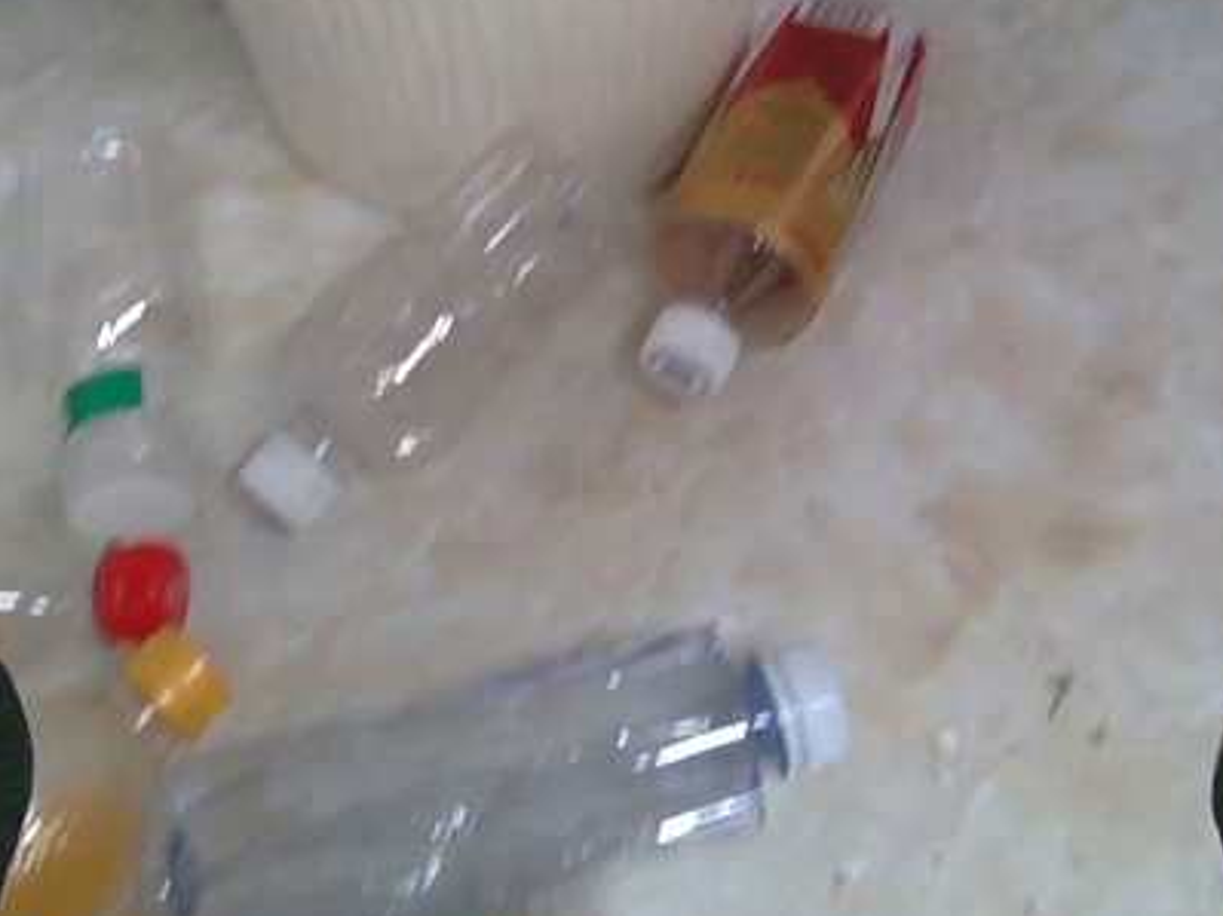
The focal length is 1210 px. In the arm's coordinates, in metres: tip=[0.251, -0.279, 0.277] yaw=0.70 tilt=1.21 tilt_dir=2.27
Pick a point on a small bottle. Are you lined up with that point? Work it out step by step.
Small bottle: at (786, 173)
Going straight down, the gripper lands: below the image
Offset right in the image ≈ 0.057 m
Offset up in the image ≈ 0.277 m
Image right, in the arm's axes = (cos(yaw), sin(yaw)) = (cos(0.70), sin(0.70)) = (0.765, 0.644)
Image up, in the arm's axes = (-sin(yaw), cos(yaw)) = (-0.644, 0.765)
Move = offset right × image right + offset up × image up = 0.057 × (0.765, 0.644) + 0.277 × (-0.644, 0.765) = (-0.135, 0.249) m
New position = tip + move = (0.251, -0.279) + (-0.135, 0.249) = (0.116, -0.030) m
Length of the move = √((-0.135)² + 0.249²) = 0.283 m
Lined up (within 0.02 m)? 0.283 ≥ 0.02, so no
